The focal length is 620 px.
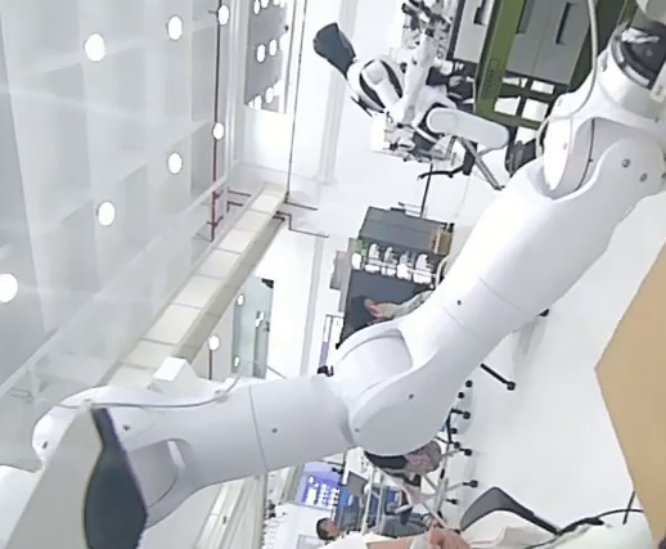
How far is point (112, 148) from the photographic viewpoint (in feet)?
20.506

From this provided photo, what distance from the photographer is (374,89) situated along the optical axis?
3.382m

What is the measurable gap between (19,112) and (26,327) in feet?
5.693

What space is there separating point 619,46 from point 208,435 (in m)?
0.468

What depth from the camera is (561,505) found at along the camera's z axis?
2.316m

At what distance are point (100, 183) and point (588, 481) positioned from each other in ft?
17.446

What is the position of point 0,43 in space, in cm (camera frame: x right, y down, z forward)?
(-244.7, -167.5, 506.9)

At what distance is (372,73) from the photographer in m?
3.345

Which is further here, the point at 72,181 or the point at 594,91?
the point at 72,181

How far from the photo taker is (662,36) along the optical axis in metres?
0.385

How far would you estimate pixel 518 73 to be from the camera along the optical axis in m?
1.977

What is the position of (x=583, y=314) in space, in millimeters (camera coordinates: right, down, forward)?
(1106, 171, 2676)

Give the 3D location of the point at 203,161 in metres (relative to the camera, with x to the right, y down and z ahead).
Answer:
(-1.481, -1.230, 7.421)

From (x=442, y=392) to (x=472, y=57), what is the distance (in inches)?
64.63

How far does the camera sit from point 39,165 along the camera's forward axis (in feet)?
18.165

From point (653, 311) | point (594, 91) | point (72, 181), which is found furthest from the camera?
point (72, 181)

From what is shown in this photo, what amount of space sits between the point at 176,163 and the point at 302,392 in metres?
6.823

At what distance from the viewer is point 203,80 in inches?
287.05

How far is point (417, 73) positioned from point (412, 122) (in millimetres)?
251

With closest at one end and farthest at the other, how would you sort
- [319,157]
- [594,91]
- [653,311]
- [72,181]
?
1. [653,311]
2. [594,91]
3. [72,181]
4. [319,157]

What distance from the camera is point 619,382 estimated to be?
0.370 m

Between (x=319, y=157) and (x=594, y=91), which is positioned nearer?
(x=594, y=91)
